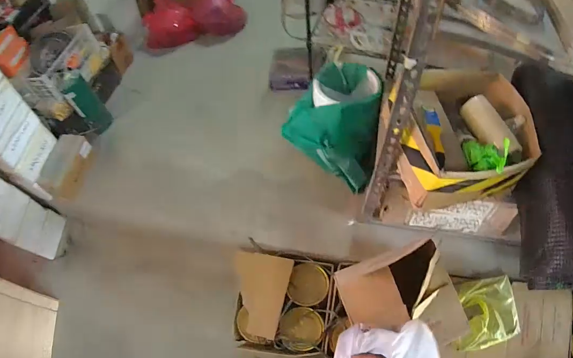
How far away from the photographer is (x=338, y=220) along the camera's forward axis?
126.9 cm

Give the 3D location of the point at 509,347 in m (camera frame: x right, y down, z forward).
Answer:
(0.825, 0.617, 0.901)

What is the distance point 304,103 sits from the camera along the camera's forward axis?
118.9 centimetres

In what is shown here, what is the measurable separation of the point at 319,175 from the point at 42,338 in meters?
1.763

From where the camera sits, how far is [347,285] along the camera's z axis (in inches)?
35.68

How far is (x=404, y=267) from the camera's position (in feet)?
3.085

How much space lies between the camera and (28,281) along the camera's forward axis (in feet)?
4.985

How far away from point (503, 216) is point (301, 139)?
77.7 cm

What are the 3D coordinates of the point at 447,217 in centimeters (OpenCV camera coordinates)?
(58.5, 13.3, 109.6)

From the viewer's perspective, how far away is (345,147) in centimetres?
111.2

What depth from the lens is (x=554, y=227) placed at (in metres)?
0.618

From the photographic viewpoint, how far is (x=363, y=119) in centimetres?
113.6

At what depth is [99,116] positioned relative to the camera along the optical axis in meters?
1.549

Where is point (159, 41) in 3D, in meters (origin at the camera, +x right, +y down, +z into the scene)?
(-0.765, -0.825, 1.736)

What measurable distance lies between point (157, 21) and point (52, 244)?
4.760ft
